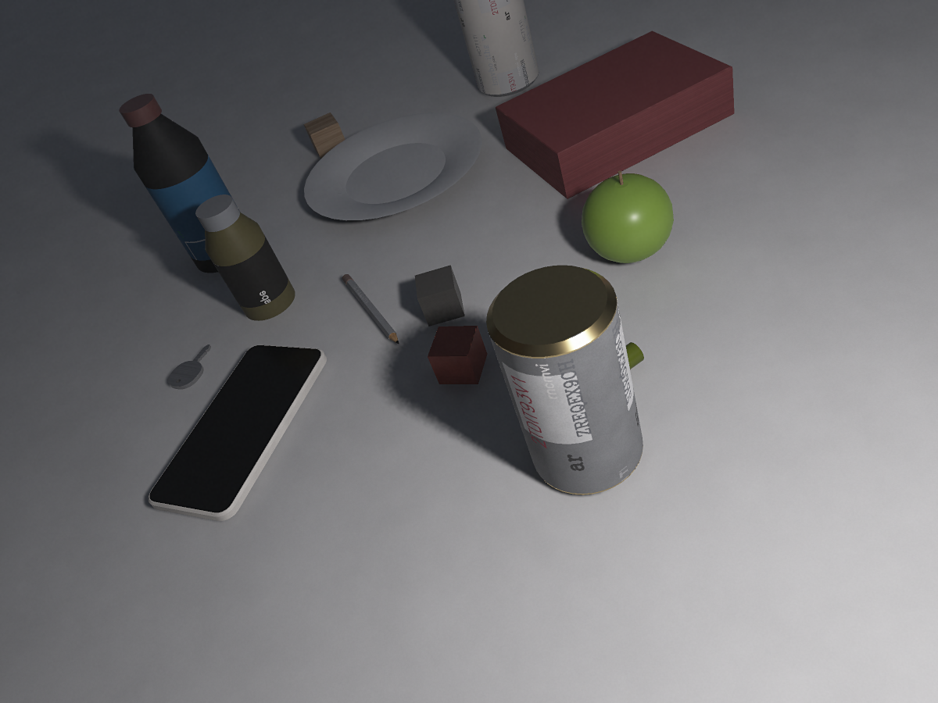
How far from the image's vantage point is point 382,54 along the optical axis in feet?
3.235

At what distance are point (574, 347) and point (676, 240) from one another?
25.6cm

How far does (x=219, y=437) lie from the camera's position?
22.02 inches

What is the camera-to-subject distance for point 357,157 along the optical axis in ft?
2.619

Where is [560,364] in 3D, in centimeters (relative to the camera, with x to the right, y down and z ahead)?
(4.4, 0.6, 37.7)

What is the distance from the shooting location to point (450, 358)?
20.74 inches

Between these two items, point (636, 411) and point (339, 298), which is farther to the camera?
point (339, 298)

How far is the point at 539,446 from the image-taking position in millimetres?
434

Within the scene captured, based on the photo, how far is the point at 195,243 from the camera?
70.7cm

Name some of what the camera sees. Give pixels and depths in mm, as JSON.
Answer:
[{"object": "block", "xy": [324, 133], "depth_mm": 813}, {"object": "pencil", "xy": [370, 308], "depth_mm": 619}]

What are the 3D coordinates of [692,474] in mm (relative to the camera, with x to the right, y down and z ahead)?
(126, 69, 446)

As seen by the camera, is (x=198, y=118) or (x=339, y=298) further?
(x=198, y=118)

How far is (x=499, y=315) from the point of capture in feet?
1.302

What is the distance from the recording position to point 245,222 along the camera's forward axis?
0.616 metres

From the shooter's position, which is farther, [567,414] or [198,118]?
[198,118]

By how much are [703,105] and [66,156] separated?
0.800 meters

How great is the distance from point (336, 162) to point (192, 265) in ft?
0.571

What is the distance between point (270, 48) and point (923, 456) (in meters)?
0.985
